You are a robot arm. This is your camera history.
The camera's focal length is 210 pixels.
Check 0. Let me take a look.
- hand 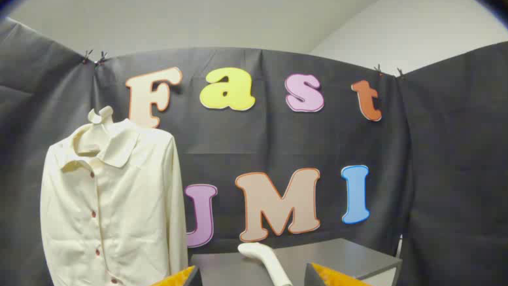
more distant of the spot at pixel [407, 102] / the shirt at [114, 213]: spot at pixel [407, 102]
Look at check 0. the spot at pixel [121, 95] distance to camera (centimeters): 81.0
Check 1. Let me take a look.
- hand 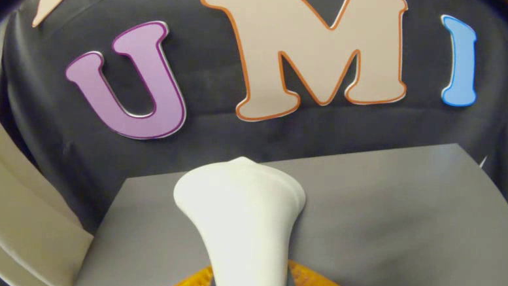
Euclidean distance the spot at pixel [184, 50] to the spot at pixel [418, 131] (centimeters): 50.9
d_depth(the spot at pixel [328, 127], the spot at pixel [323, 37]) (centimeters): 10.5
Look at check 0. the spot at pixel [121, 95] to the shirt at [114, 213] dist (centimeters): 70.4
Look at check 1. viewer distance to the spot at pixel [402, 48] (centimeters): 27.2
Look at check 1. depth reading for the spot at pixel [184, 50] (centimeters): 30.5
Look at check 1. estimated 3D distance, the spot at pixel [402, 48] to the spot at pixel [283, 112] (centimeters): 27.8
